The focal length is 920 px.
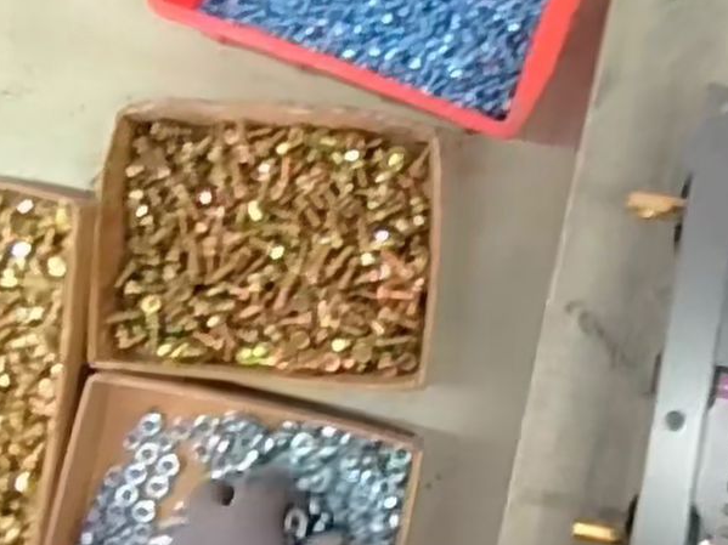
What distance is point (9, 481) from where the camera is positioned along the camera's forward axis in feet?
1.620

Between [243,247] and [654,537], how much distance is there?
0.850ft

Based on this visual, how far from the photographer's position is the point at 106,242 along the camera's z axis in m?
0.488

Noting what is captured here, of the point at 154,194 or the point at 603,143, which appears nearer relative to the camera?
the point at 603,143

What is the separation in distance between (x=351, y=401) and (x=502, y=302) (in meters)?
0.098

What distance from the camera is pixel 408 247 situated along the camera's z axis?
0.485 metres

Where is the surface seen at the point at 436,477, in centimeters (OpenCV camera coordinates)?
(4.0, 11.1, 49.8)

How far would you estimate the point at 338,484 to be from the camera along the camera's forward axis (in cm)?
48.0

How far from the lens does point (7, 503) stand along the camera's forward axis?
0.492 m

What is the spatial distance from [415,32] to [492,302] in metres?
0.150

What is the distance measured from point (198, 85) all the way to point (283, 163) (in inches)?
3.00

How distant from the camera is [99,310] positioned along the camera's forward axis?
19.11 inches

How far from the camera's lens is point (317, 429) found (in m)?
0.484

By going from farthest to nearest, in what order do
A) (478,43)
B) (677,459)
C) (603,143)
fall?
(478,43) > (603,143) > (677,459)

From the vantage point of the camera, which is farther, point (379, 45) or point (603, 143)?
point (379, 45)

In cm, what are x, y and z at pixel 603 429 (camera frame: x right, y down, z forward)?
(10.8, 7.1, 41.3)

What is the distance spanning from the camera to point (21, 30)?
20.98 inches

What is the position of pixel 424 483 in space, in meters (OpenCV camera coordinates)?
(0.033, 0.114, 0.499)

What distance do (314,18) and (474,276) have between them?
0.163 m

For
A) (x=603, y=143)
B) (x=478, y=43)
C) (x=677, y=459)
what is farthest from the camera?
(x=478, y=43)

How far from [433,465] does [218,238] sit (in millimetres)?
169

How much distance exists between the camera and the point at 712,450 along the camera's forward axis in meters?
0.404
